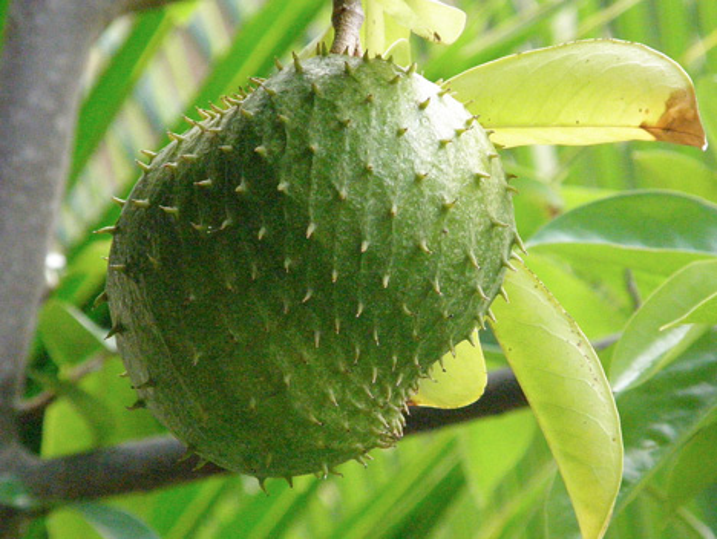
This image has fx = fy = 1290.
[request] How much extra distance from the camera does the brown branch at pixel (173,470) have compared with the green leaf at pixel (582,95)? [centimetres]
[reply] 11.4 centimeters.
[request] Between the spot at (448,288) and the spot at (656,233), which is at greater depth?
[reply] The spot at (656,233).
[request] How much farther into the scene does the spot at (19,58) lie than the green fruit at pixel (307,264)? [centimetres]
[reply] 29.0 centimeters.
